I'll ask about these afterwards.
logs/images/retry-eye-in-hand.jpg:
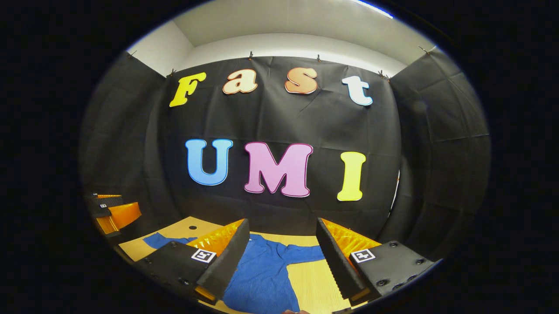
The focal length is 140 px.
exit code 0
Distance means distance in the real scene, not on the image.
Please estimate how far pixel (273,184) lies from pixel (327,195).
293 millimeters
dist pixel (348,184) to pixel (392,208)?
449 millimeters
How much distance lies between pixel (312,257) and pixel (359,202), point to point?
438 millimeters
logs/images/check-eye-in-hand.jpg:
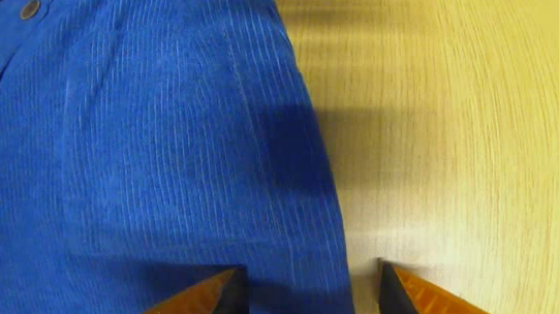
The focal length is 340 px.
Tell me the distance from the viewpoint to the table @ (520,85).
143 millimeters
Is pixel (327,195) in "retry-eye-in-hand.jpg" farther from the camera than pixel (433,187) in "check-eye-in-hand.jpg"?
yes
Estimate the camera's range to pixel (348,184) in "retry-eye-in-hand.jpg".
692 millimeters
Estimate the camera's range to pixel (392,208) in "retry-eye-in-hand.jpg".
674 millimeters
